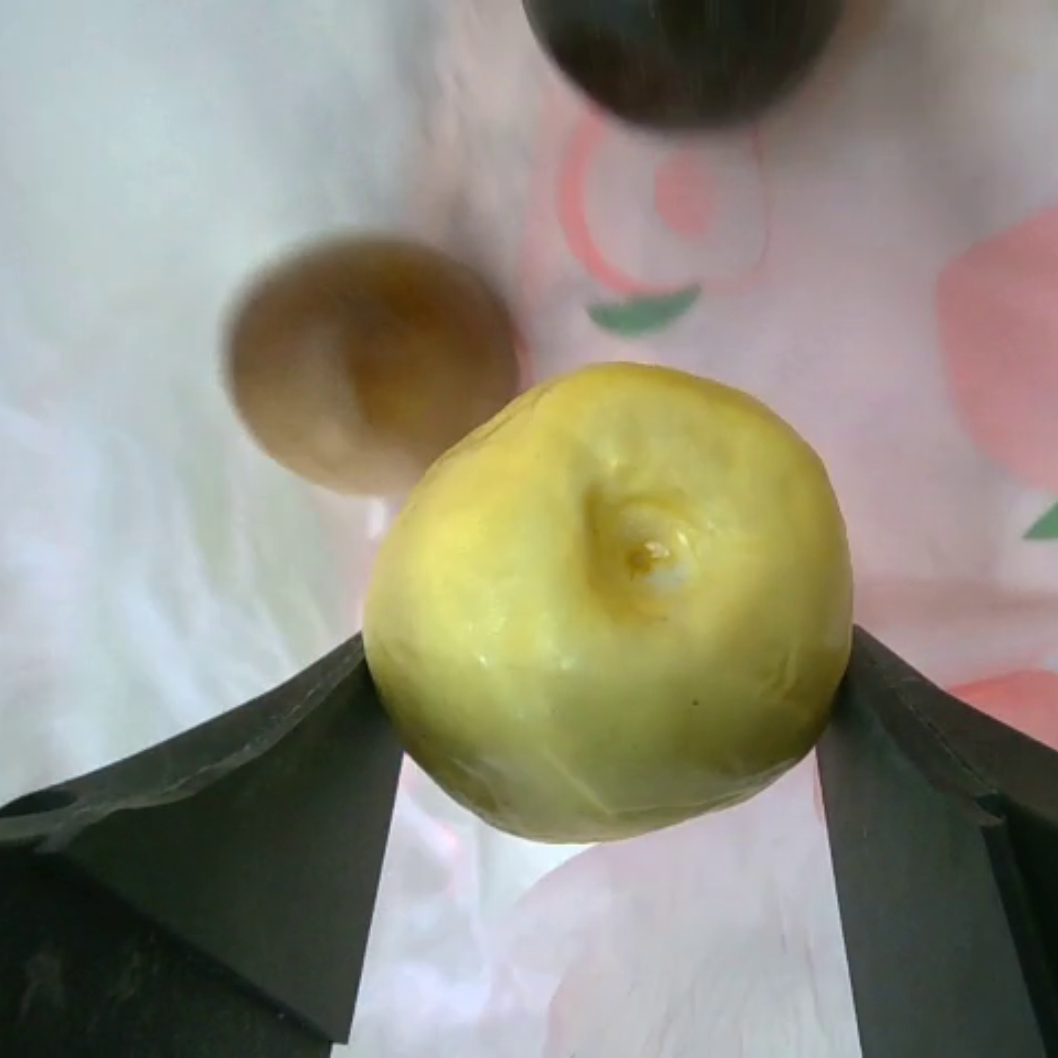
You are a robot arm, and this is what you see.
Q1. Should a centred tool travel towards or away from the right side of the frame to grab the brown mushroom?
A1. away from

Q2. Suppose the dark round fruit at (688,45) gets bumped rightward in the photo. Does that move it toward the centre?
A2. no

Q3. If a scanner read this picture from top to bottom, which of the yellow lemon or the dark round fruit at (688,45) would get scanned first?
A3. the dark round fruit

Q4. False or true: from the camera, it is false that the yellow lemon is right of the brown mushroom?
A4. false

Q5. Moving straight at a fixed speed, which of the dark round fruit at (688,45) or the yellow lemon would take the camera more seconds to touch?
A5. the dark round fruit

